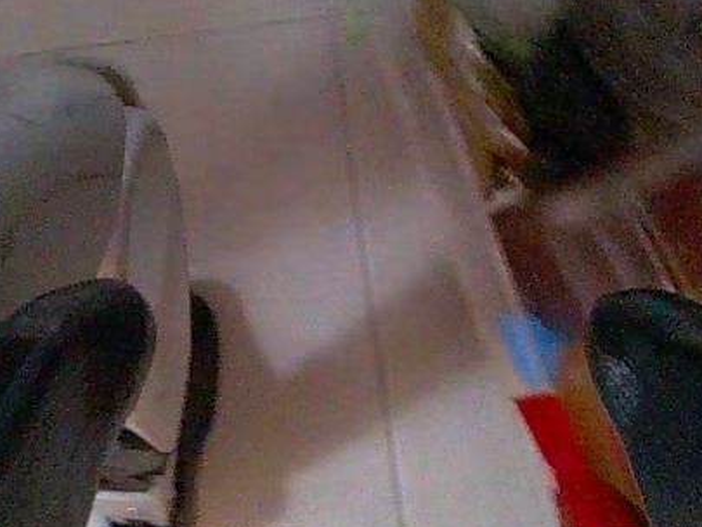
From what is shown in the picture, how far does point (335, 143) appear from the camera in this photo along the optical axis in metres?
0.642

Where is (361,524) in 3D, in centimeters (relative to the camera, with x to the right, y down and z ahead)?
(0.8, 20.6, 56.3)

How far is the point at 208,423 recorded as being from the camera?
564 millimetres

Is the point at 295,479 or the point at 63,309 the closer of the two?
the point at 63,309

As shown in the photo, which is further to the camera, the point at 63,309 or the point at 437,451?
the point at 437,451

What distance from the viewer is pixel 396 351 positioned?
592 millimetres

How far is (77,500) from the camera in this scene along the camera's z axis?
0.081 metres

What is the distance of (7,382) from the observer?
6.9 centimetres

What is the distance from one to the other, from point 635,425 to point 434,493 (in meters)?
0.500

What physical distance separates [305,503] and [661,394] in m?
0.513

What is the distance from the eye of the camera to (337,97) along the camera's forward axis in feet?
2.112

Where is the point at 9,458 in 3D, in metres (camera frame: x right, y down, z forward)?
(-0.031, 0.018, 0.062)

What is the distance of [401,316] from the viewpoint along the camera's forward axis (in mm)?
600

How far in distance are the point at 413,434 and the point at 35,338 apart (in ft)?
1.719

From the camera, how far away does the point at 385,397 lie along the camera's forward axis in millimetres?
582

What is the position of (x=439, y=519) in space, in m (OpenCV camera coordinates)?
(0.069, 0.201, 0.563)

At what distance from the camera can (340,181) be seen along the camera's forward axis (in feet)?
2.081

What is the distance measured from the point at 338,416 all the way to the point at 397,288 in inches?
4.66

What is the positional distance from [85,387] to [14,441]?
1.7 cm

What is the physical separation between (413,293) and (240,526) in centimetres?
23.4
